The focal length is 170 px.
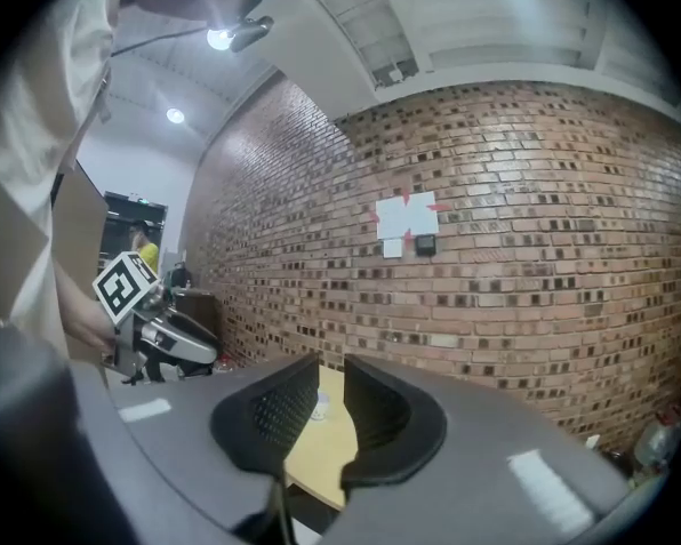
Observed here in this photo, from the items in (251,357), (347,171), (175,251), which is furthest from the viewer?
(175,251)

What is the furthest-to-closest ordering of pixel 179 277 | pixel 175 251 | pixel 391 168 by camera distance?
1. pixel 175 251
2. pixel 179 277
3. pixel 391 168

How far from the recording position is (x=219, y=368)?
1.28 meters

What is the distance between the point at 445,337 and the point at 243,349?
164.3cm

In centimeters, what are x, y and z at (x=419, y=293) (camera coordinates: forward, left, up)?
(74.6, -36.2, -9.4)

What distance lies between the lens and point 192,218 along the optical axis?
303.8 cm

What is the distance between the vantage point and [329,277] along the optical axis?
3.291ft

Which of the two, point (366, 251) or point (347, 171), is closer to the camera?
point (366, 251)

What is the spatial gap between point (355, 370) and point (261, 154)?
2272 millimetres

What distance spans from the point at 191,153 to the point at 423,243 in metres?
6.54

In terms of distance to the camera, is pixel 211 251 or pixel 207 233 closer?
pixel 211 251

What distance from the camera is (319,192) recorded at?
1102 millimetres

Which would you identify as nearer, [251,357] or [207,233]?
[251,357]

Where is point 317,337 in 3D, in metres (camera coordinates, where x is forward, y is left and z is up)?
(1.014, 0.142, -0.401)

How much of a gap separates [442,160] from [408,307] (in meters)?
0.76

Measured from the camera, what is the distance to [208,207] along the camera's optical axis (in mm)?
2414

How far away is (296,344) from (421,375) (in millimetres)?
1165

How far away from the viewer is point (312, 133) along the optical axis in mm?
1211

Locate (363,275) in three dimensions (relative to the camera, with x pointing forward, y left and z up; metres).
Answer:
(0.895, -0.123, -0.018)

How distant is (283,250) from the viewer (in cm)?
123.5

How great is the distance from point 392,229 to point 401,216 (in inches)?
3.07

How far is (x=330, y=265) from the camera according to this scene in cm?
100.7

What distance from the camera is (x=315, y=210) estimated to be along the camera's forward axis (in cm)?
110.4
